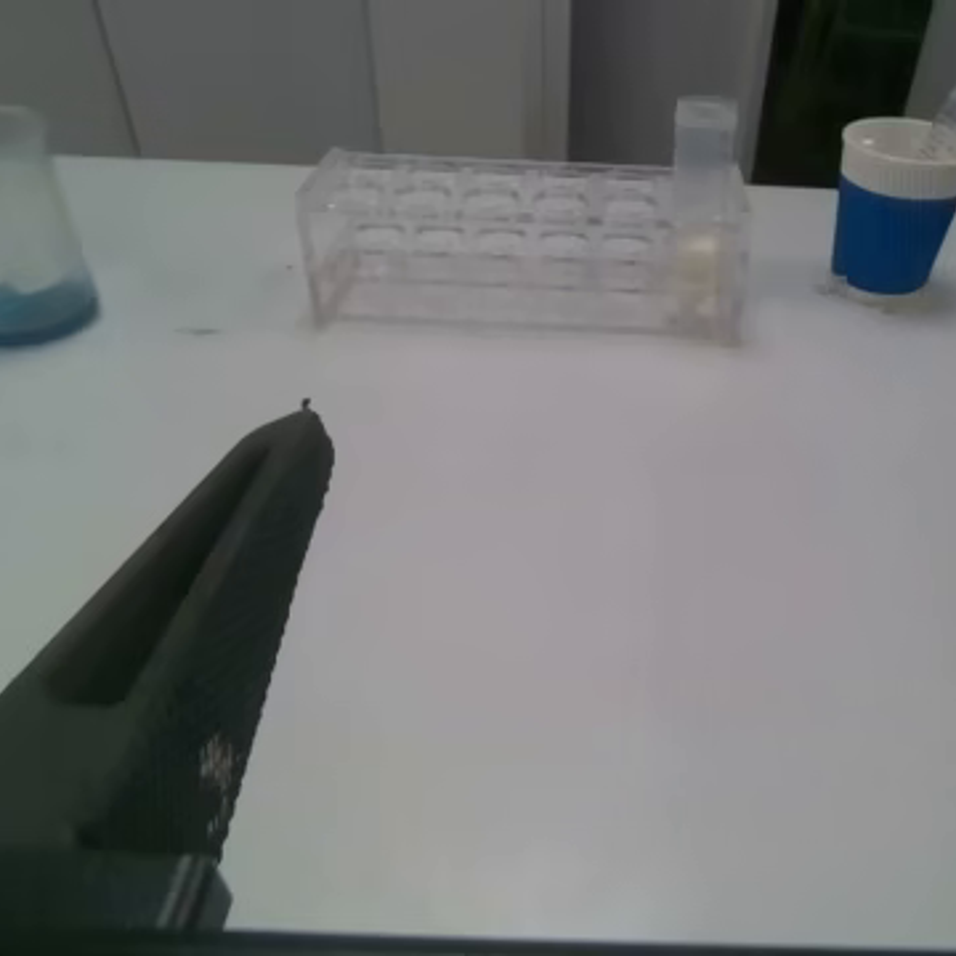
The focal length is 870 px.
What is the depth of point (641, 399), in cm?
43.6
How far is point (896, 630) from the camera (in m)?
0.325
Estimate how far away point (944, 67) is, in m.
1.412
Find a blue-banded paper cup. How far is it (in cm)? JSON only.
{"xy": [901, 181], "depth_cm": 47.0}
